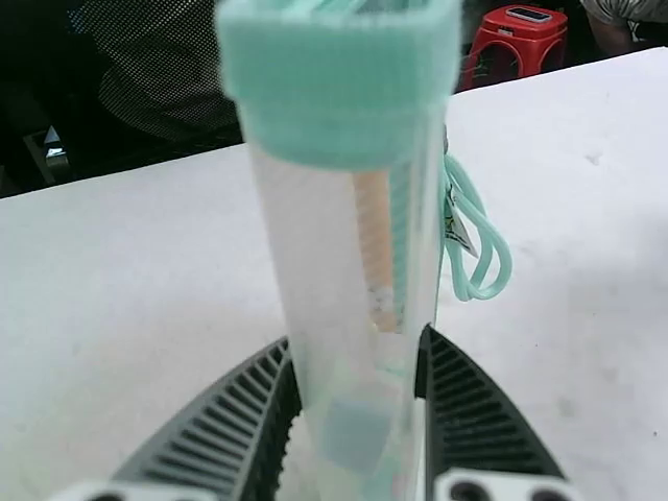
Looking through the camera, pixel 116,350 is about 27.0 cm away.
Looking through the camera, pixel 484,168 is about 35.8 cm away.
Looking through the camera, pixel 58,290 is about 31.2 cm away.
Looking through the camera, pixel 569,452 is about 20.4 cm away.
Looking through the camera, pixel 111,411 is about 24.2 cm away.
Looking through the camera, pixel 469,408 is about 9.6 cm away.
